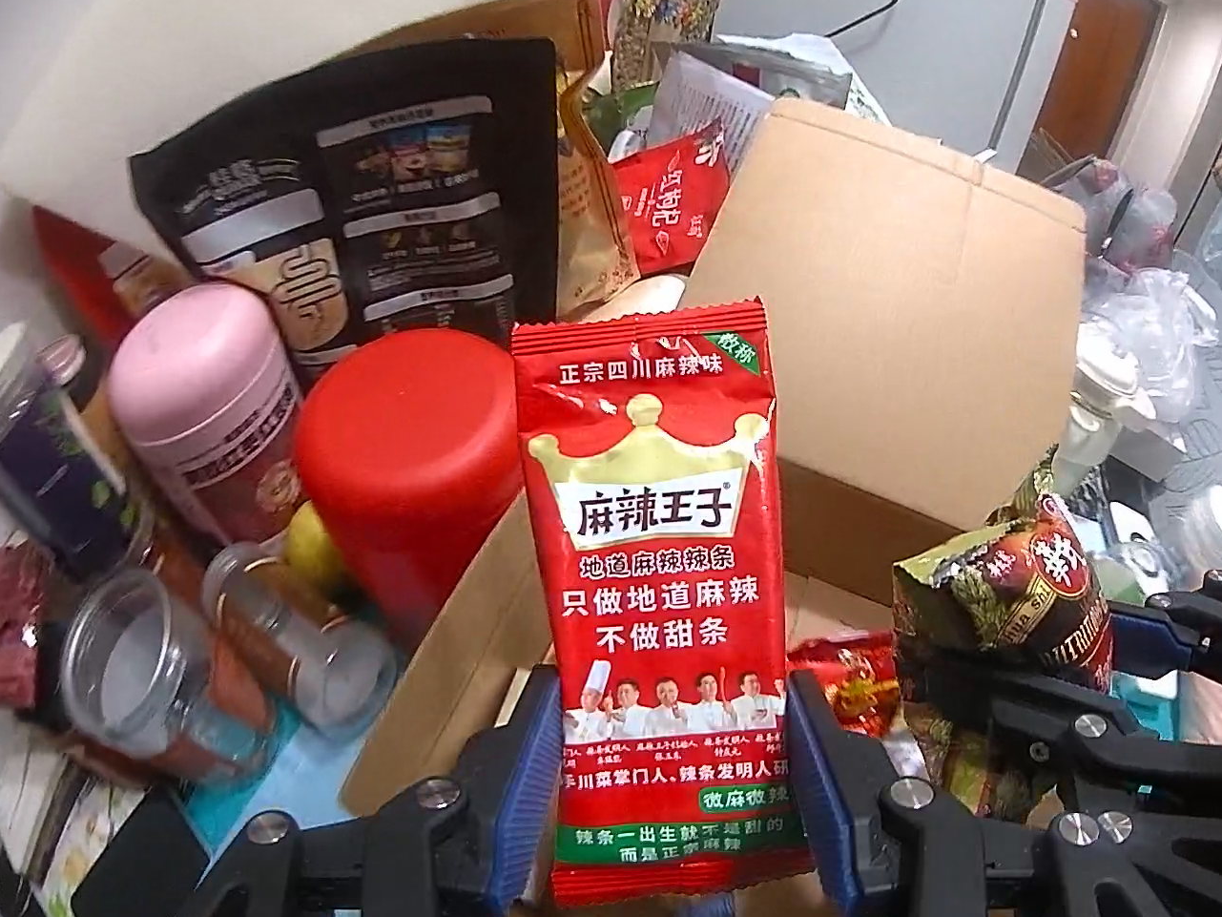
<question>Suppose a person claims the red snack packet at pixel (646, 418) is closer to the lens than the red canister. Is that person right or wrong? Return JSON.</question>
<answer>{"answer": "right"}</answer>
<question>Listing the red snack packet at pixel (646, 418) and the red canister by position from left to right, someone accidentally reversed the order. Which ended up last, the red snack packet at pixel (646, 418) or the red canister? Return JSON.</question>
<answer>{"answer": "the red canister"}</answer>
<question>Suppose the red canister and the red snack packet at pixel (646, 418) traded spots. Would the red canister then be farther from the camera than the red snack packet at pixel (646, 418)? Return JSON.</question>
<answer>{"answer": "no"}</answer>
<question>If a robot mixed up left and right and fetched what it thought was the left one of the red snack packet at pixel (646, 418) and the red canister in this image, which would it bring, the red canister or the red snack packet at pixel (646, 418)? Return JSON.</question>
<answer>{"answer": "the red snack packet"}</answer>
